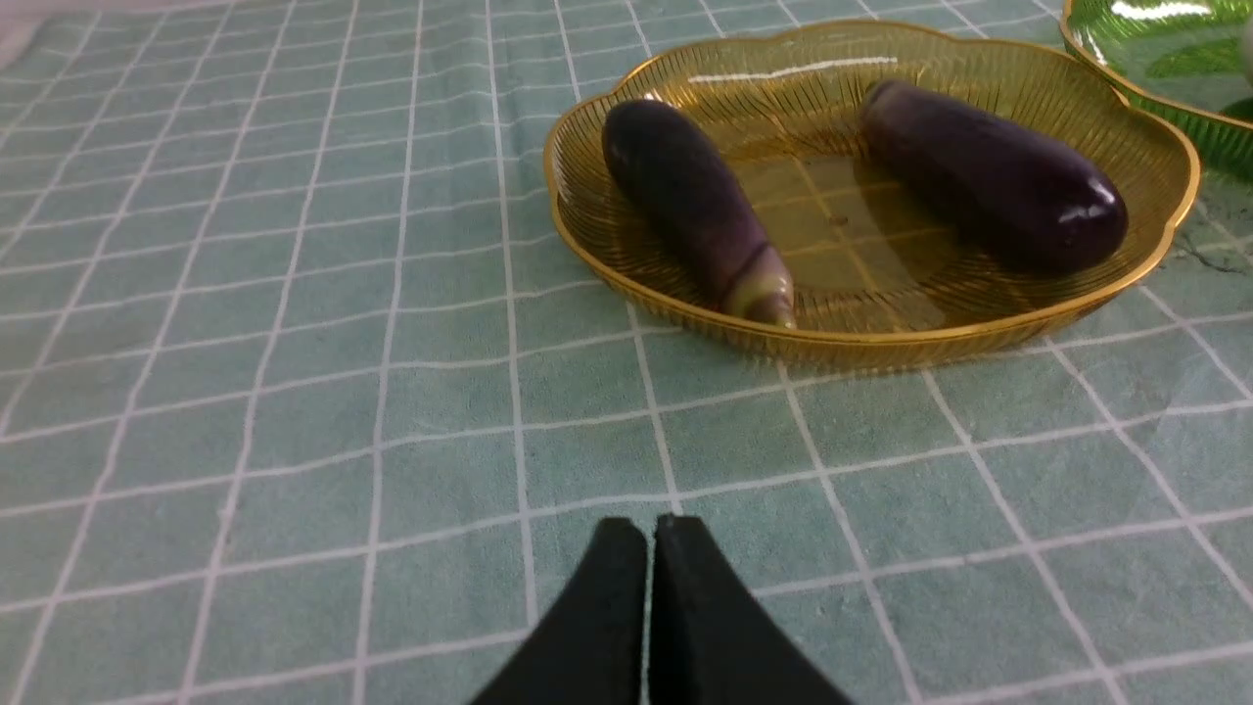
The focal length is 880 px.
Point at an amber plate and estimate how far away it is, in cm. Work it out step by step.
Location: (906, 300)
Edges: (545, 146), (1171, 242)
Apparent size = √((1171 − 545)² + (242 − 146)²) = 633 px
Real size ≈ 23.8 cm
Distance from the camera = focal length × real size / apparent size = 880 × 23.8 / 633 = 33.1 cm
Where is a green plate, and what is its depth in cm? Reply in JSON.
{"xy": [1159, 45], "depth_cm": 46.8}
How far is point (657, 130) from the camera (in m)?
0.375
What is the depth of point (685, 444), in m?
0.293
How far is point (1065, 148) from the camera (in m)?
0.329
